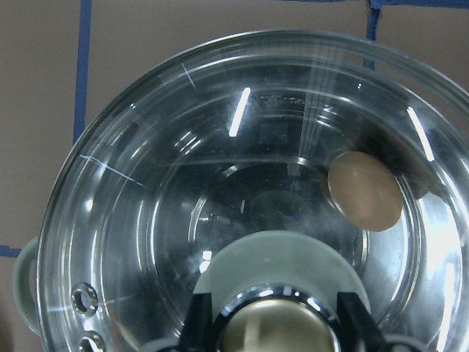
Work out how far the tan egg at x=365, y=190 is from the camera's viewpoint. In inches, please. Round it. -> 11in from the camera.
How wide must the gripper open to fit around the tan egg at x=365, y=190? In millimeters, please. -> About 59mm.
